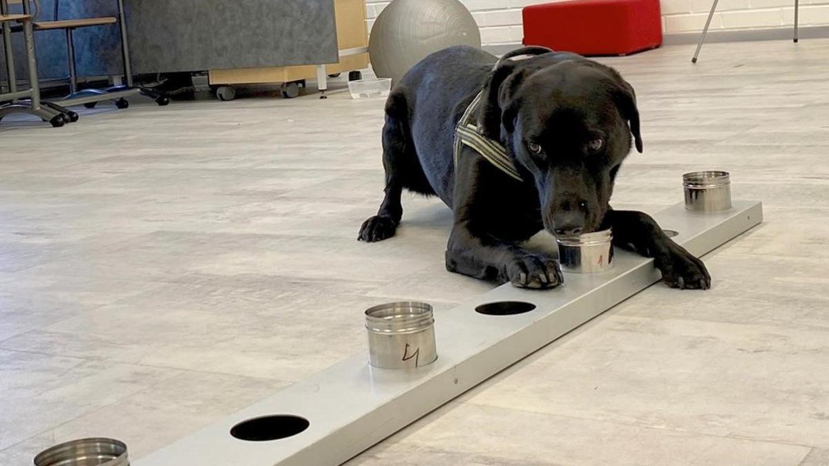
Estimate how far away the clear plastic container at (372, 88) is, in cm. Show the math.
Endpoints: (348, 89), (390, 86)
Physical size ~ 26.0 cm
Size in pixels = sqrt((390 - 348)**2 + (89 - 86)**2) = 42 px
Focal length ~ 1100 px
Distance = focal length * physical size / size in pixels = 1100 * 26.0 / 42 = 681.0 cm
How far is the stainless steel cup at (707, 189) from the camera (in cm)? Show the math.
Endpoints: (683, 190), (730, 190)
Physical size ~ 10.6 cm
Size in pixels = 730 - 683 = 47 px
Distance = focal length * physical size / size in pixels = 1100 * 10.6 / 47 = 248.1 cm
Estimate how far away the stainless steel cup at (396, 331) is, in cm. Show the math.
Endpoints: (366, 334), (435, 334)
Physical size ~ 9.8 cm
Size in pixels = 435 - 366 = 69 px
Distance = focal length * physical size / size in pixels = 1100 * 9.8 / 69 = 156.2 cm
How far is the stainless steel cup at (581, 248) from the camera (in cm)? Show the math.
Endpoints: (557, 251), (613, 251)
Physical size ~ 10.1 cm
Size in pixels = 613 - 557 = 56 px
Distance = focal length * physical size / size in pixels = 1100 * 10.1 / 56 = 198.4 cm
